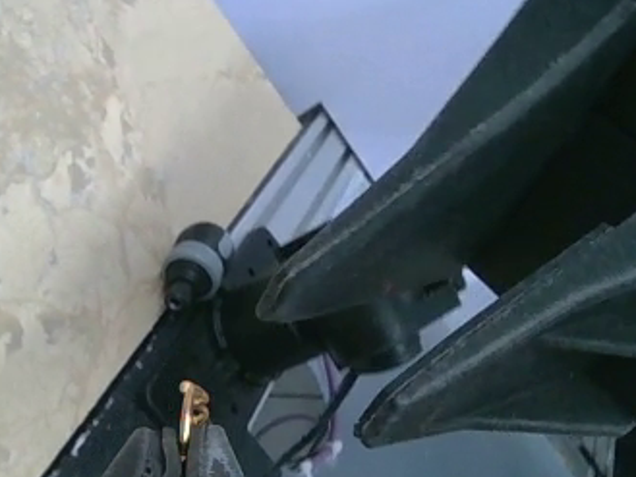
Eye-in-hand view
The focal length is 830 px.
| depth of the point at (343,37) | 72 centimeters |
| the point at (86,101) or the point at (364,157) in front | the point at (86,101) |
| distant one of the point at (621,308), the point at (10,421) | the point at (10,421) |
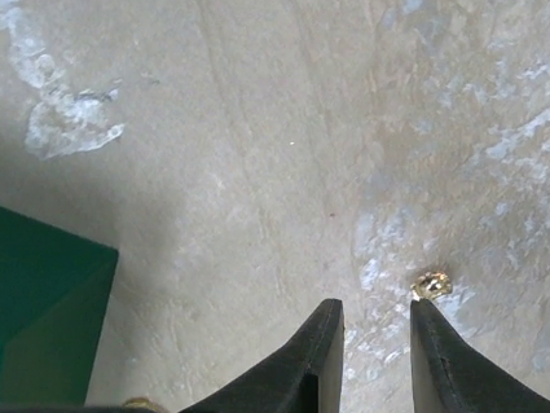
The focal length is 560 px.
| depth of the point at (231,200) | 18 centimeters |
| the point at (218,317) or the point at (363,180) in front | the point at (363,180) |
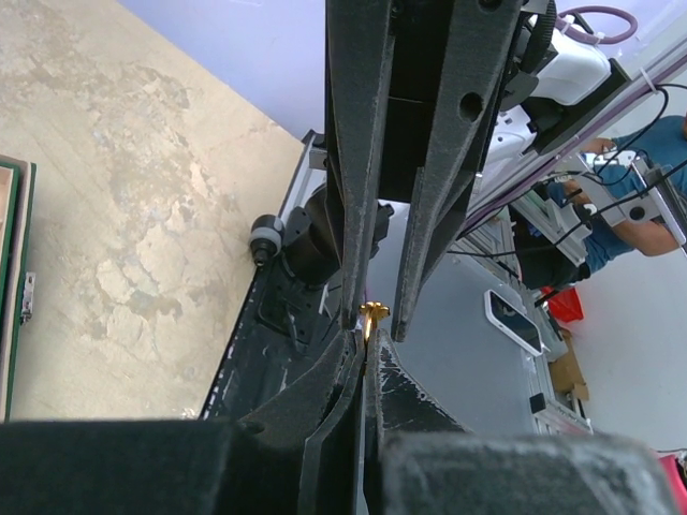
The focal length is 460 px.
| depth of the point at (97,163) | 49 centimeters |
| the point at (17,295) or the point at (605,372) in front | the point at (17,295) |
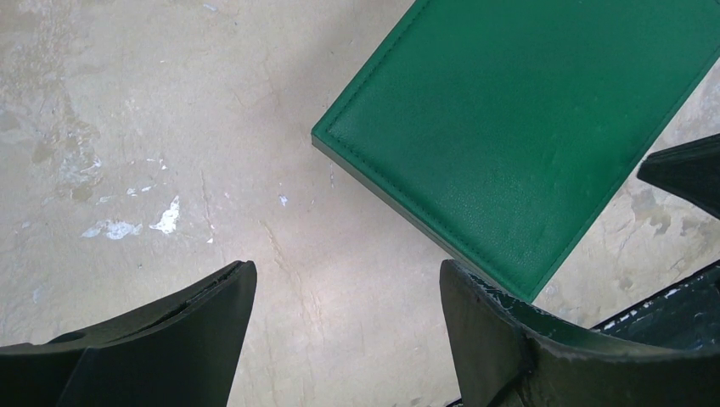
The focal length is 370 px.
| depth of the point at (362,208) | 29 centimeters |
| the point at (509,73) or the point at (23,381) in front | the point at (23,381) |
